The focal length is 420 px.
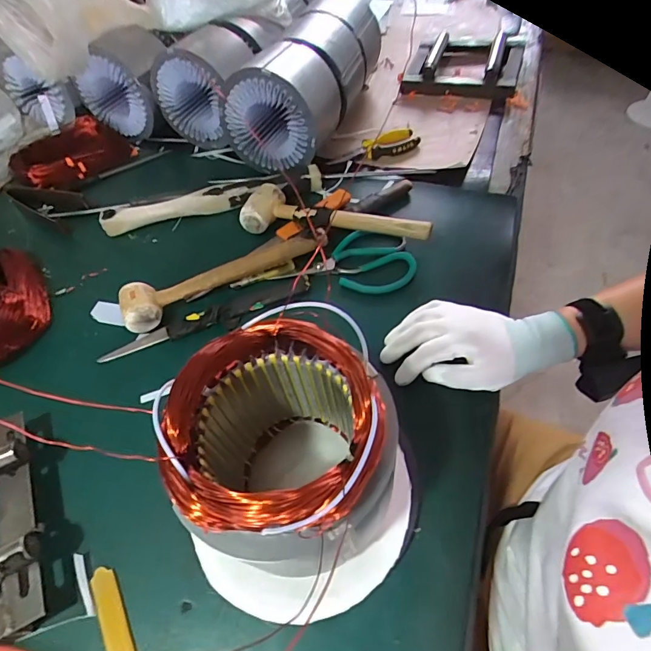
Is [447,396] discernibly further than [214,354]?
Yes

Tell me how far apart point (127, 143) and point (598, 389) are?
87.7cm

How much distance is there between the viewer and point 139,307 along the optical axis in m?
0.493

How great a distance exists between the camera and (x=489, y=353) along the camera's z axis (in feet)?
1.366

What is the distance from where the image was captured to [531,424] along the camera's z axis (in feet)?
2.027

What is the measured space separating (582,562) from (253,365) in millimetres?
254

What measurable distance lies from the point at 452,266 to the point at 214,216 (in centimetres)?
36.5

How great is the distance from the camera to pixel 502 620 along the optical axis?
446mm

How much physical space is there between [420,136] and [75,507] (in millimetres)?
710

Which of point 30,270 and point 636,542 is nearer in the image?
point 636,542

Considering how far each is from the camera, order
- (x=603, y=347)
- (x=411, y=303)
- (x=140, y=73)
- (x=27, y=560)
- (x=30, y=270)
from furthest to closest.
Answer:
(x=140, y=73)
(x=30, y=270)
(x=411, y=303)
(x=603, y=347)
(x=27, y=560)

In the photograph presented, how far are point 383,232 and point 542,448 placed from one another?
368 millimetres

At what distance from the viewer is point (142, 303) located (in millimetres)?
497

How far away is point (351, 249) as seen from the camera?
558mm

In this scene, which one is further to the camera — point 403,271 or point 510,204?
point 510,204

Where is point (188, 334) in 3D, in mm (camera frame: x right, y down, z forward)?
(-167, 11, 512)

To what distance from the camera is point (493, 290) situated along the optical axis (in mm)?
527

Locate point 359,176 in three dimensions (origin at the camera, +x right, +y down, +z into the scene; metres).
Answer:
(0.053, -0.238, 0.670)

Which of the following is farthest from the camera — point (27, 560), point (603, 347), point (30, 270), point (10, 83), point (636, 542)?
point (10, 83)

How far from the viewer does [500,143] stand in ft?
2.234

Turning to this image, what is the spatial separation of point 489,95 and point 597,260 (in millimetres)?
1135

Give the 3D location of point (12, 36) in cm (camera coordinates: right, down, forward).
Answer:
(-51.8, -47.8, 69.7)

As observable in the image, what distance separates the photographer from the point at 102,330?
20.88 inches
